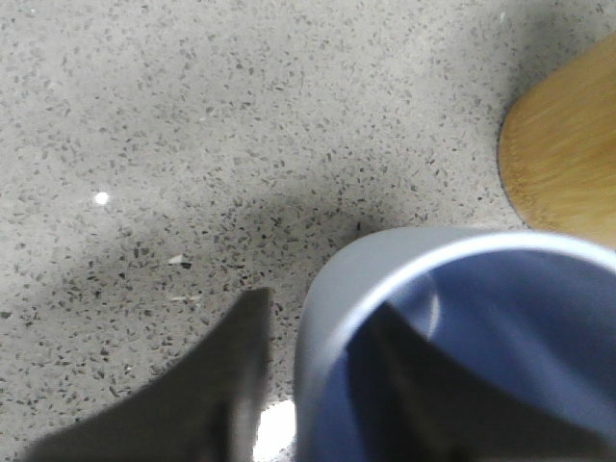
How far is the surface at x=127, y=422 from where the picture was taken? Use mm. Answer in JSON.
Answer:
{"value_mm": 66}
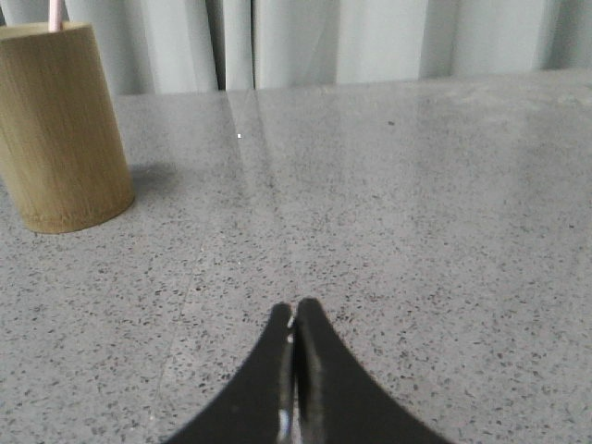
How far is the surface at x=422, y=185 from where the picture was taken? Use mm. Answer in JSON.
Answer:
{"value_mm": 352}
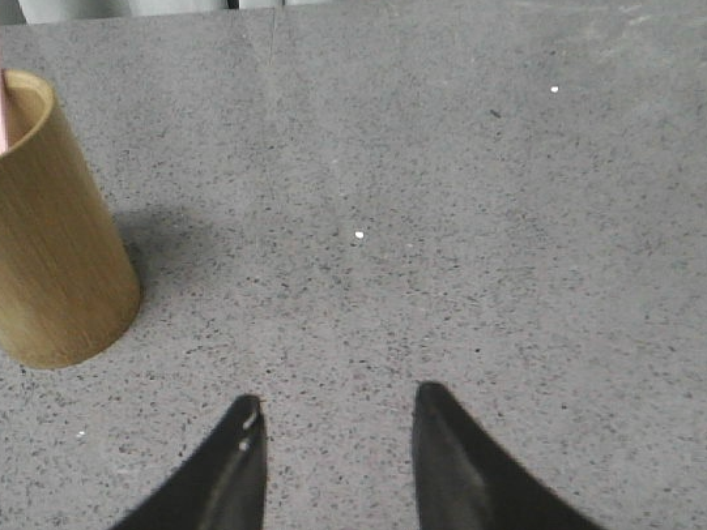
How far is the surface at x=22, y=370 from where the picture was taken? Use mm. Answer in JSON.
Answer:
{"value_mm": 334}
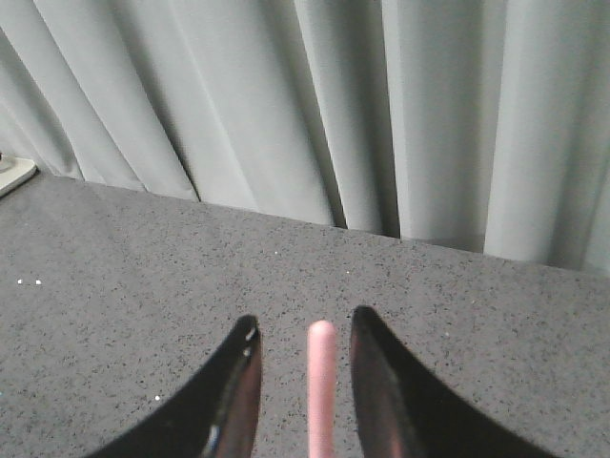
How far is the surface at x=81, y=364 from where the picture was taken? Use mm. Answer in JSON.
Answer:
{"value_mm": 433}
